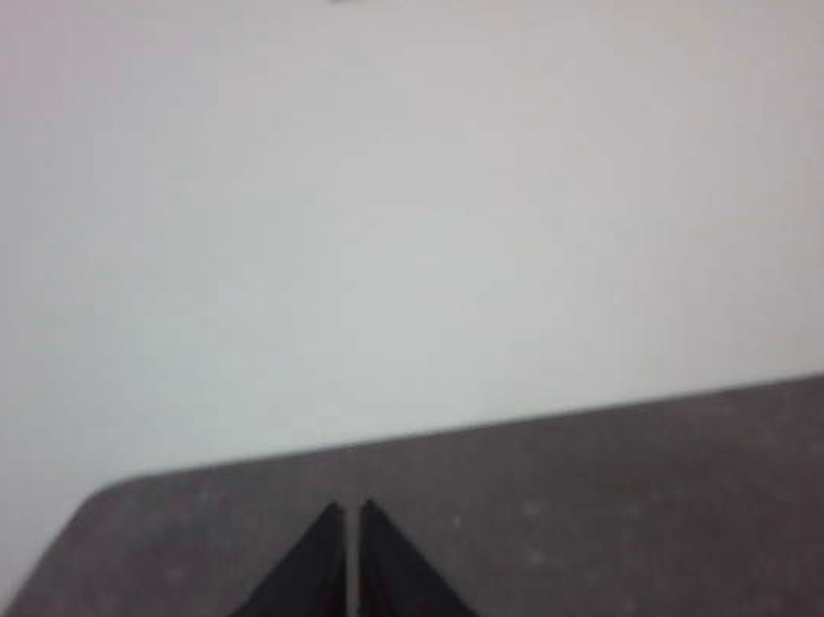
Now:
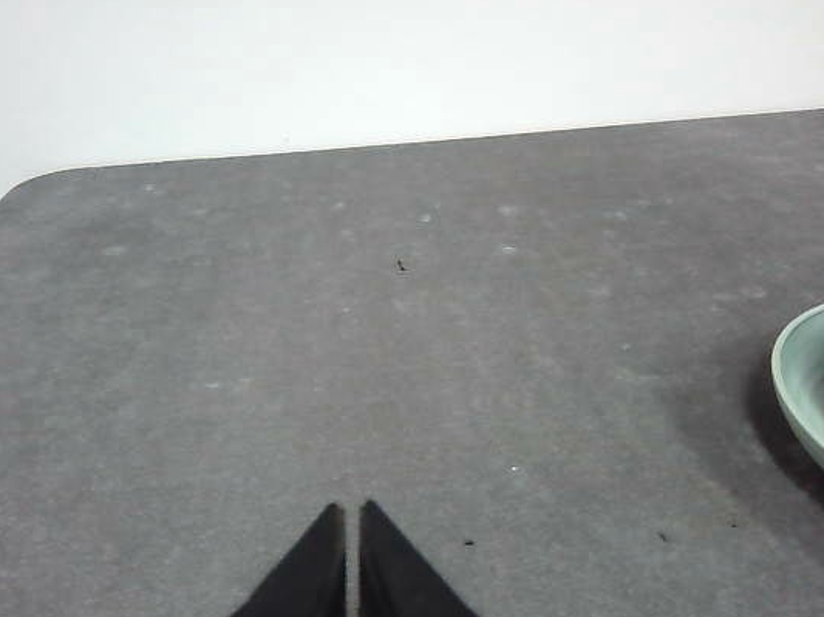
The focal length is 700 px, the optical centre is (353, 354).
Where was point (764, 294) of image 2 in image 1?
[779, 606]
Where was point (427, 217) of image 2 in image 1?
[457, 520]
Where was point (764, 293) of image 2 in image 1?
[778, 604]
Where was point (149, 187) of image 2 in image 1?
[203, 494]
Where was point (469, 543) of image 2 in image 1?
out of view
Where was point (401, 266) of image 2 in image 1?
hidden
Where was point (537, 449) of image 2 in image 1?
out of view
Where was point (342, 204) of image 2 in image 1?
hidden
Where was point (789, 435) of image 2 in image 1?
out of view
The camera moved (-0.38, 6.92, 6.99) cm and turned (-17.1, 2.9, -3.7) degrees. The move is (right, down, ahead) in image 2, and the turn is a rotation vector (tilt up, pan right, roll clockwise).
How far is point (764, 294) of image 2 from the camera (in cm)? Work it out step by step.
Match in image 1: (779, 606)
Lens distortion: small
Corrected for the turn = (779, 606) rotated by (17.1, -2.9, 3.7) degrees = (698, 406)
Parallax in y = 406 - 294 = 112 px
Pixels from centre = 406 - 354 = 52 px
Depth = (focal length · move down - pixels from centre · move ahead) / parallax = (700 · 6.92 - 52 · 6.99) / 112 = (4844 - 363.48) / 112 = 4480.52 / 112 = 40.0 cm
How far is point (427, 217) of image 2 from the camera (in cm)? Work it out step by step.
Match in image 1: (457, 520)
Lens distortion: small
Corrected for the turn = (457, 520) rotated by (17.1, -2.9, 3.7) degrees = (415, 313)
Parallax in y = 313 - 217 = 96 px
Pixels from centre = 313 - 354 = -41 px
Depth = (focal length · move down - pixels from centre · move ahead) / parallax = (700 · 6.92 - (-41) · 6.99) / 96 = (4844 - (-286.59)) / 96 = 5130.59 / 96 = 53.4 cm
